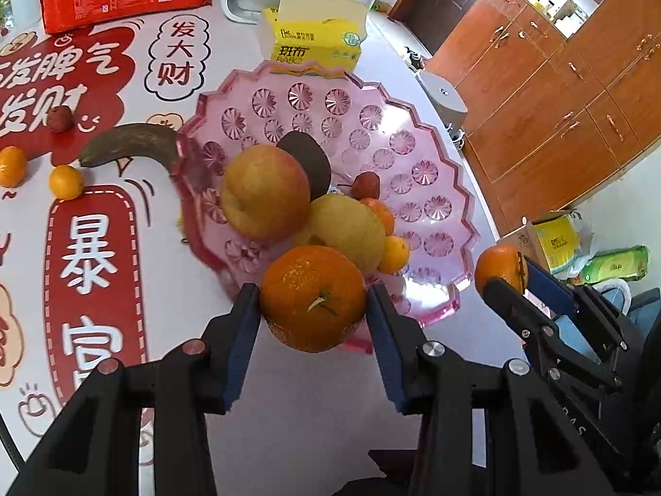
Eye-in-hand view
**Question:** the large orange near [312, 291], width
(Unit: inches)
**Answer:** about 1.7 in

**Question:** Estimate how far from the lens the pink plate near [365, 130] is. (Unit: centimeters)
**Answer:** about 31.7 cm

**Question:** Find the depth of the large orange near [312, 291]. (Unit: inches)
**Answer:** about 4.1 in

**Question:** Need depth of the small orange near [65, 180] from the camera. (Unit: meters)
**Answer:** about 0.189 m

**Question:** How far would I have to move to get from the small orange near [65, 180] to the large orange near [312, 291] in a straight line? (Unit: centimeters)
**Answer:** about 23.3 cm

